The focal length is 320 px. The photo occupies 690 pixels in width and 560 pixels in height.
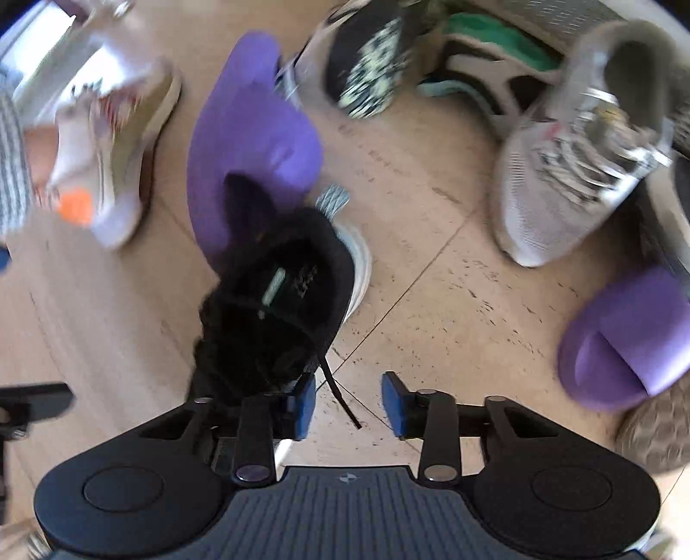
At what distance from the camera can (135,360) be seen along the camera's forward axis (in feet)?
0.957

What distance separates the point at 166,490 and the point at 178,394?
0.905ft

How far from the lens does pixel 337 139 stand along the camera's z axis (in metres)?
0.272

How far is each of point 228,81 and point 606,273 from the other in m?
0.366

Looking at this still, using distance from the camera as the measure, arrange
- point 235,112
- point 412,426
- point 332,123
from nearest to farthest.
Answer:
point 412,426 → point 235,112 → point 332,123

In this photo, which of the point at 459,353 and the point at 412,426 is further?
the point at 459,353

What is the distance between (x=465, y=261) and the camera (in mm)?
240

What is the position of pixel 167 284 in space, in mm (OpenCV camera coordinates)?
(-188, -11, 290)

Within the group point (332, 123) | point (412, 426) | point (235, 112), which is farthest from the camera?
point (332, 123)

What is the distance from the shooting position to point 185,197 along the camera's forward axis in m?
0.298

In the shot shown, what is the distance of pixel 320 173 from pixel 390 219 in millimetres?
78

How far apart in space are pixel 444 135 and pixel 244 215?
0.610ft

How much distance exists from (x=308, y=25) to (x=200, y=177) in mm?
313

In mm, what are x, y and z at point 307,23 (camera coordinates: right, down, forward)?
(-60, -370, 317)

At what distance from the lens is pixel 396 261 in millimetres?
250

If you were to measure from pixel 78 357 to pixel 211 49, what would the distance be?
48.3cm

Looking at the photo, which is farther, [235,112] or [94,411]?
[94,411]

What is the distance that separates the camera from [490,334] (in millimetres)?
231

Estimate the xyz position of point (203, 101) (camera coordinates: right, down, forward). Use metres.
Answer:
(-0.186, -0.244, 0.318)

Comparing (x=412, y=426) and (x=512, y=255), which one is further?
(x=512, y=255)

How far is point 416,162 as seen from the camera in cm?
25.6

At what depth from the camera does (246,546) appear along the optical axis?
0.035 m

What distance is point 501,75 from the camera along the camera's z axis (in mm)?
184
